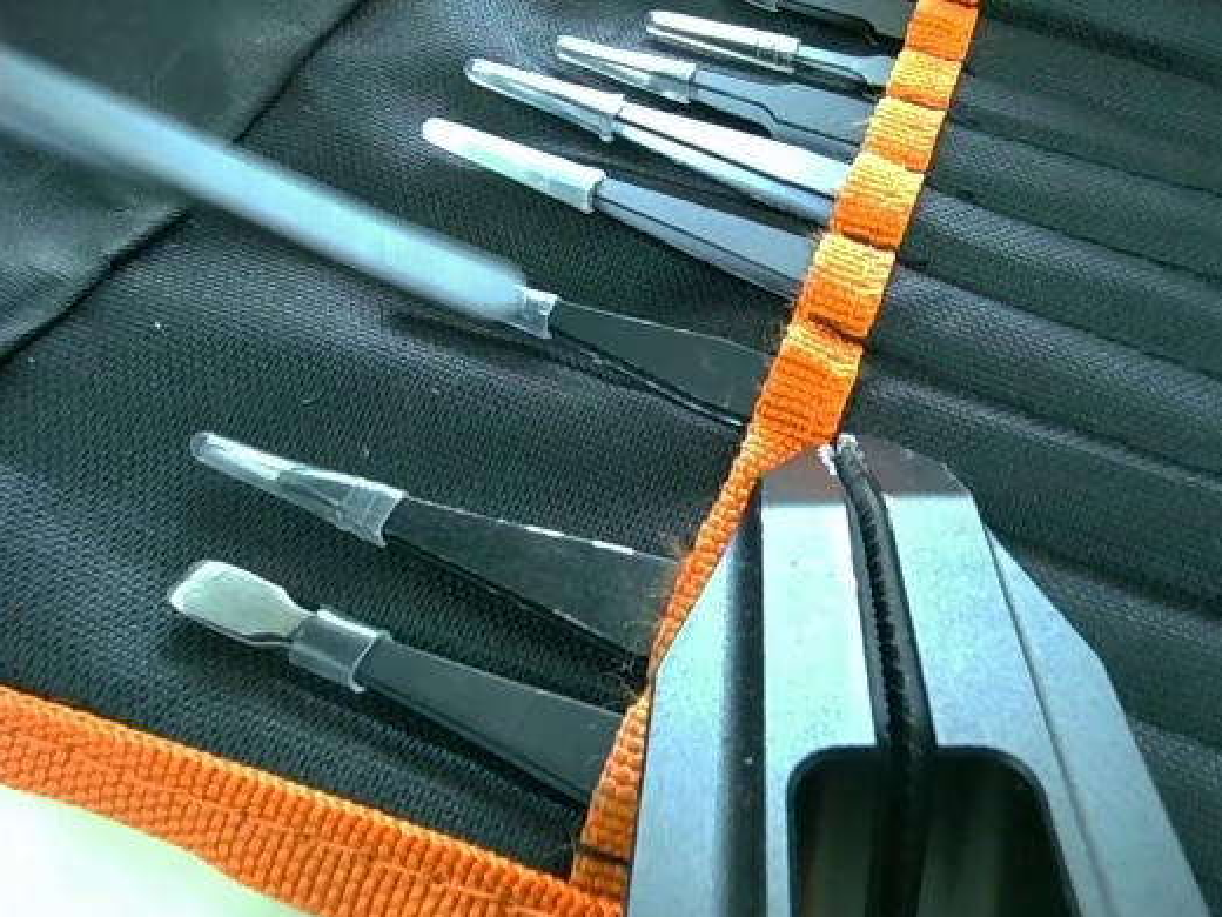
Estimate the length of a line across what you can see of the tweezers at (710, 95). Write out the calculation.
True size ≈ 4.9 cm
Edges: (557, 58), (863, 132)
Apparent size = √((863 − 557)² + (132 − 58)²) = 315 px
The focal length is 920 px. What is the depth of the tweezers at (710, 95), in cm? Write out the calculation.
Depth = focal length × true size / apparent size = 920 × 4.9 / 315 = 14.3 cm
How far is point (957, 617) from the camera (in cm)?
6.7
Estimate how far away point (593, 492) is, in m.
0.107
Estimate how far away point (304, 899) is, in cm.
8.3
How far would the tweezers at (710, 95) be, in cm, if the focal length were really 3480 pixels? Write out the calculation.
Depth = focal length × true size / apparent size = 3480 × 4.9 / 315 = 54.1 cm
